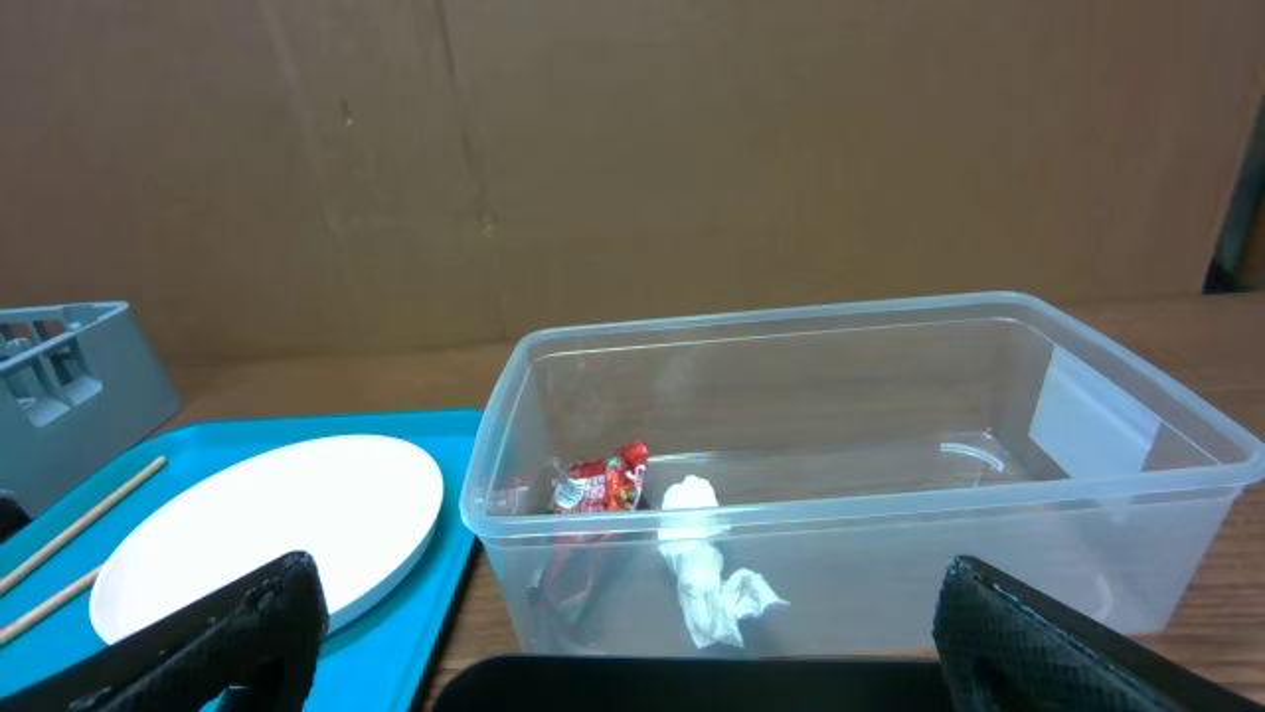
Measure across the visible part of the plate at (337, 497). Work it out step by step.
True span ~ 17.9 cm
Edges: (119, 545), (431, 528)
Span in the image = sqrt((431 - 119)**2 + (545 - 528)**2) = 312 px
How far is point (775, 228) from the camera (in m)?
0.595
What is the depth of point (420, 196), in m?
0.588
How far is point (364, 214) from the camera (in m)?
0.597
